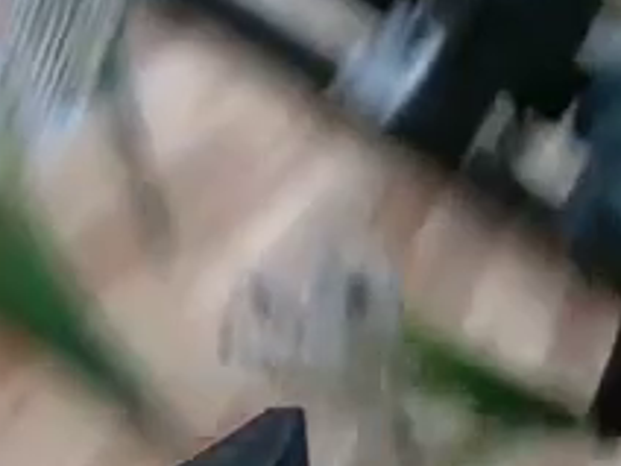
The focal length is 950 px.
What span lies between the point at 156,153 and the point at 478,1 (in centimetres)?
24.0

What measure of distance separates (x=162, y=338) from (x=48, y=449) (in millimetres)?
89

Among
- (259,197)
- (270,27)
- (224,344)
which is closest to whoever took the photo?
(224,344)

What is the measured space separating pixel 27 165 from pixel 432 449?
0.255m

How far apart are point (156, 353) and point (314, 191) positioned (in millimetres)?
201

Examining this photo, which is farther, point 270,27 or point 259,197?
point 270,27

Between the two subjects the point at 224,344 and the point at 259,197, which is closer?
the point at 224,344

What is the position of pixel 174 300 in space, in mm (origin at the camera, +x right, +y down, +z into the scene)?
(-66, 34, 478)

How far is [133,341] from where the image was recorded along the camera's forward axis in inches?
17.48

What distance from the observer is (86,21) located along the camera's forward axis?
1.651 ft

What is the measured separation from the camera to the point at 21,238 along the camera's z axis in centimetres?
43.8

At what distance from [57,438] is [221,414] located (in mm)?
75

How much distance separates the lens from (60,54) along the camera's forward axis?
50.6 centimetres

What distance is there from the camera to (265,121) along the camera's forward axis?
25.74 inches

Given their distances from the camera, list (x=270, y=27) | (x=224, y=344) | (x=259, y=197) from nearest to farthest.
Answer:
1. (x=224, y=344)
2. (x=259, y=197)
3. (x=270, y=27)

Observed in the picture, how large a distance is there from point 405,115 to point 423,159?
36mm

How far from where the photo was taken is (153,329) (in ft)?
1.498

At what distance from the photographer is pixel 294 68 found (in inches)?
28.65

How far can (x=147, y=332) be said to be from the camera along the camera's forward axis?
45.4 centimetres

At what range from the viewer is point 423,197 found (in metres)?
0.665

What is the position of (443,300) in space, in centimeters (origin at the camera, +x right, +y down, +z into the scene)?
(8.3, 4.2, 58.0)

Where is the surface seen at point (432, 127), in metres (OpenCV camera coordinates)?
(0.090, -0.077, 0.696)
